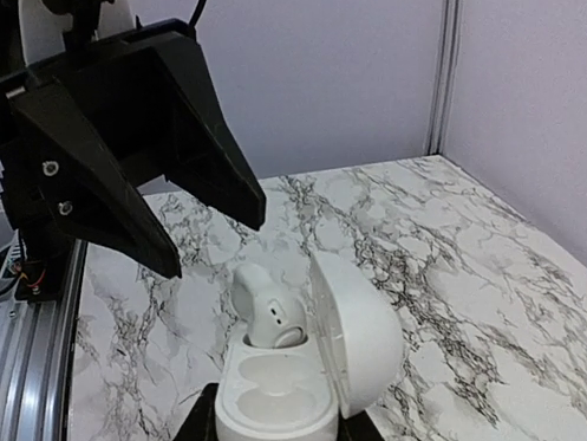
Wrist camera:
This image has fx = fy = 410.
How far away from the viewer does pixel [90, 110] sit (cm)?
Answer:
Around 14.4 cm.
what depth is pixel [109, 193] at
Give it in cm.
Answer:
It's 11.5 cm away.
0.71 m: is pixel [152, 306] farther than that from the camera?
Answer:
No
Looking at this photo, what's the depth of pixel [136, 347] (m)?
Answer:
Close to 0.402 m.
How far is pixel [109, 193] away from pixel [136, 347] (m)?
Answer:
Looks like 0.340 m.
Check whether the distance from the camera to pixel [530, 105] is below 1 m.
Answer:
Yes
